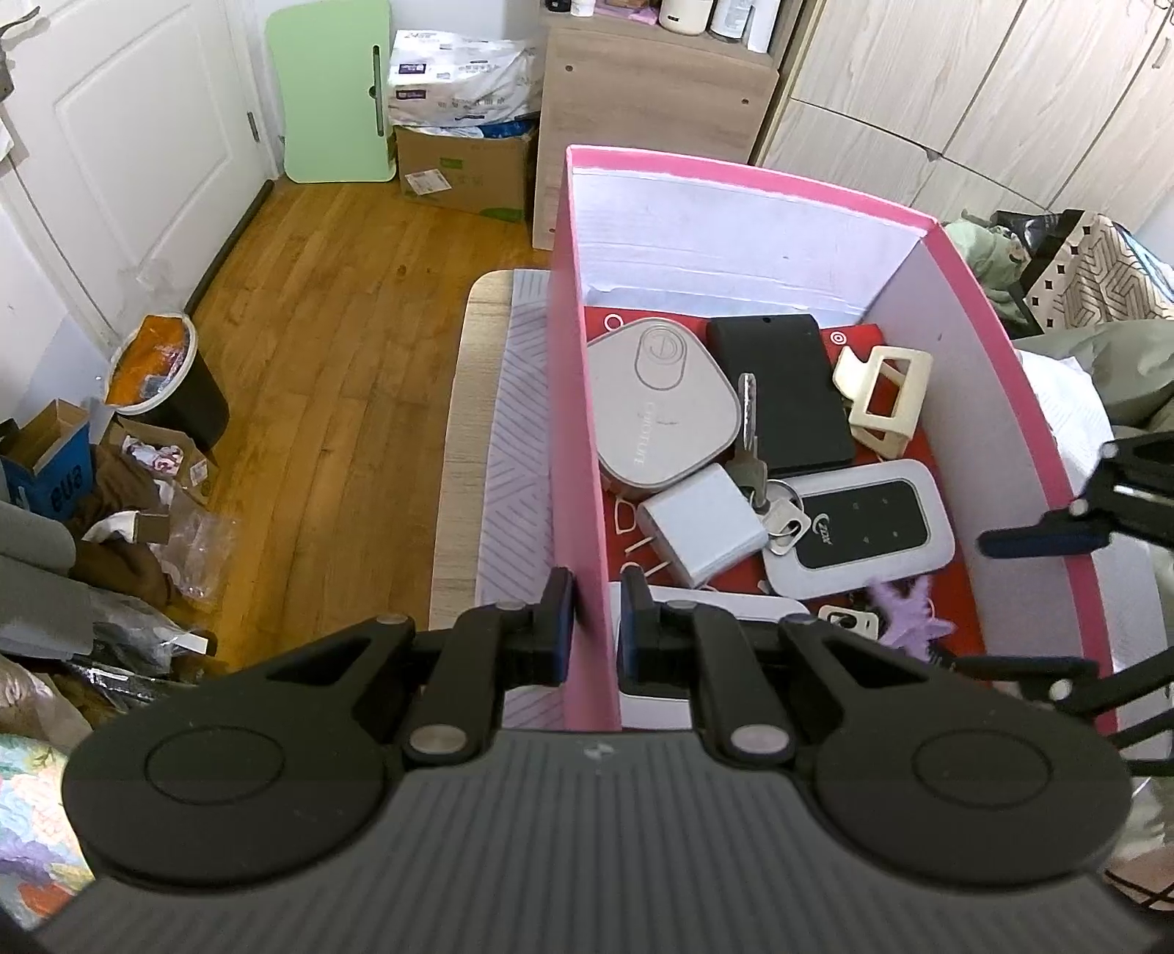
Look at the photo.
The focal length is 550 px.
Which side of the frame should the arm head for if it wants to touch the purple starfish clip at pixel (915, 627): left or right?
right
Suppose a robot drags the purple starfish clip at pixel (915, 627) a little to the left. Relative to the image, is that away from the centre or toward the centre?
toward the centre
